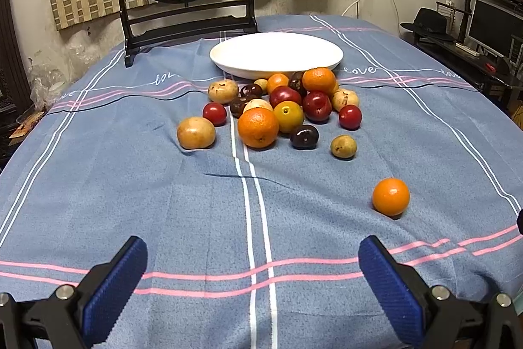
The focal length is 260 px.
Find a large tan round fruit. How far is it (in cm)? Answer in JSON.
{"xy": [193, 131], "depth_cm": 28.9}
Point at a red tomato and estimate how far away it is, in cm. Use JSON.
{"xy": [215, 112], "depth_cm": 33.0}
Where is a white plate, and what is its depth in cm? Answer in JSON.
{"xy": [255, 55], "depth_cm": 52.3}
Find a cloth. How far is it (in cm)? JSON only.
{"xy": [253, 291], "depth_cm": 15.7}
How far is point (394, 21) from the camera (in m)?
1.223
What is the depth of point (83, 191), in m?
0.260
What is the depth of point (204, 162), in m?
0.283
